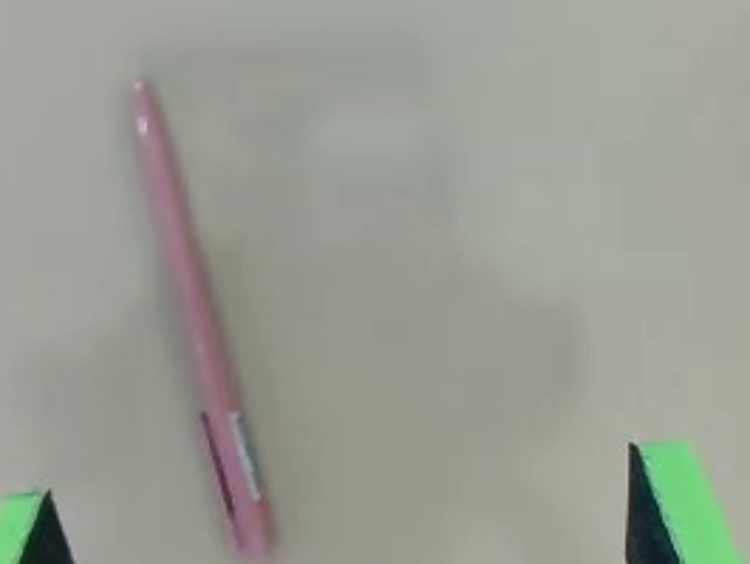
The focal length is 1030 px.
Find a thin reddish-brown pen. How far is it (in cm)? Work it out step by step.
Position in the image: (199, 327)
Endpoints: (136, 80), (257, 555)
Span in pixels = √((257 − 136)² + (555 − 80)²) = 490 px
Physical span ≈ 14.4 cm
Depth = focal length × physical span / span in pixels = 1030 × 14.4 / 490 = 30.3 cm
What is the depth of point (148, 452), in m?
0.298
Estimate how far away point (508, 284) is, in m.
0.294
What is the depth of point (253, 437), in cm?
29.7
